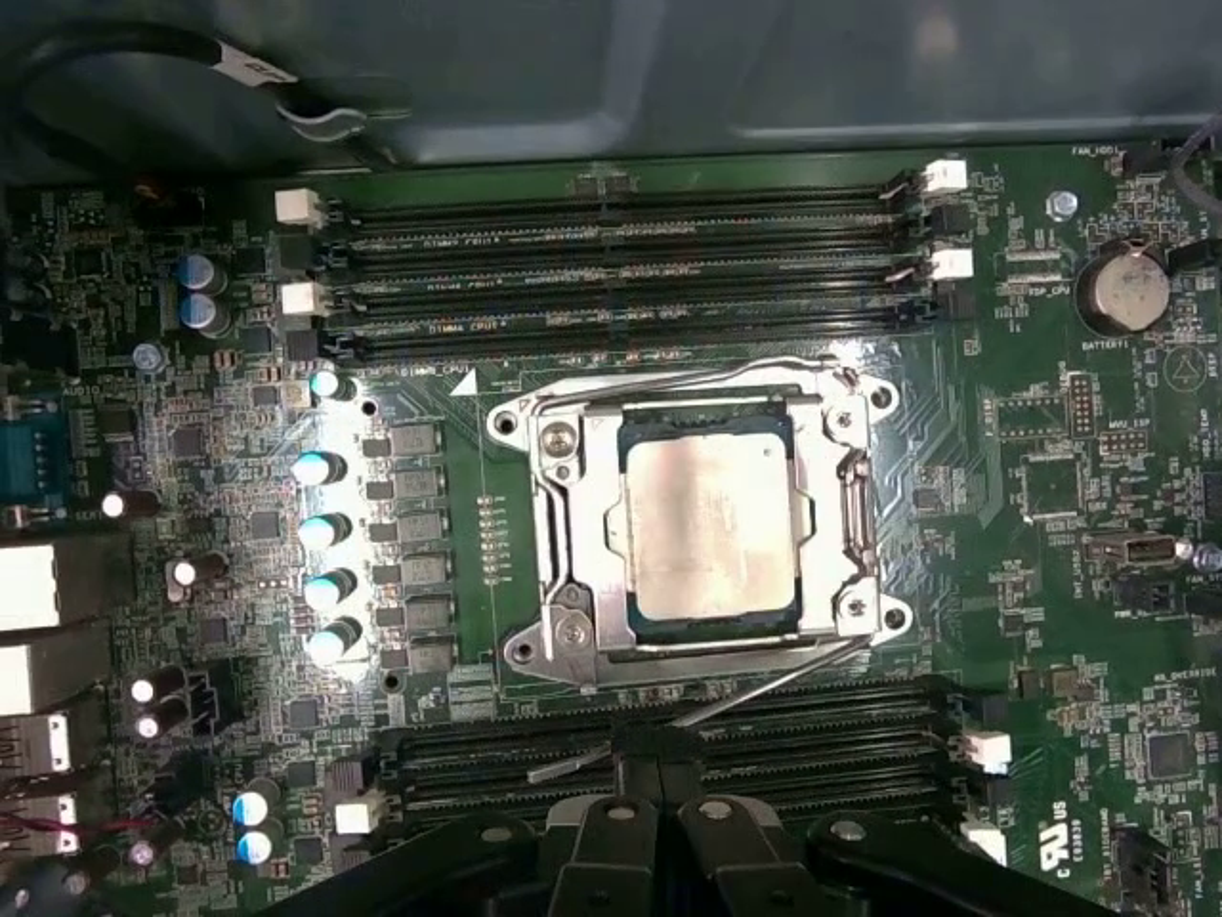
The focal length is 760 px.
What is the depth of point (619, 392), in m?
0.18
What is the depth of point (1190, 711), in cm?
20.2
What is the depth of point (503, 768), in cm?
18.4
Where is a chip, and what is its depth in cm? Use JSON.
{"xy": [1169, 753], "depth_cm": 20.1}
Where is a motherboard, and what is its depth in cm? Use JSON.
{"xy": [413, 482], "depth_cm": 17.8}
